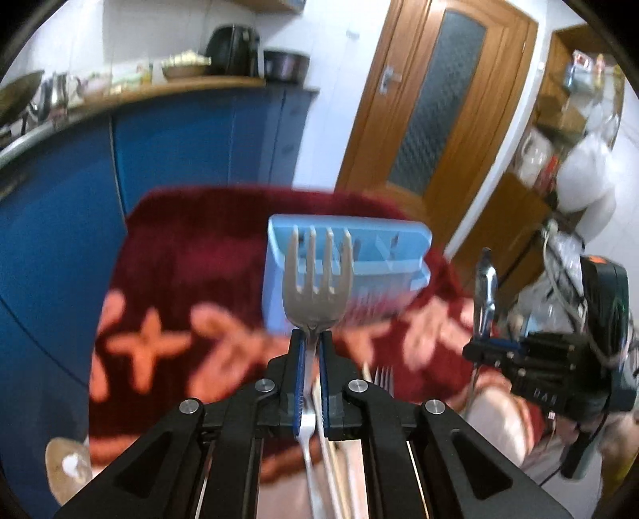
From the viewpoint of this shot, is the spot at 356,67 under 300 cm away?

yes

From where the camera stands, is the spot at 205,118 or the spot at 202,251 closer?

the spot at 202,251

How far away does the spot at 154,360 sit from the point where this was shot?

20.5 cm

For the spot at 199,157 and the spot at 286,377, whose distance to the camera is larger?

the spot at 199,157

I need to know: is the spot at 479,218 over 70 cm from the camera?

yes

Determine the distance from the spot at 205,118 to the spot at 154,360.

68.2 cm

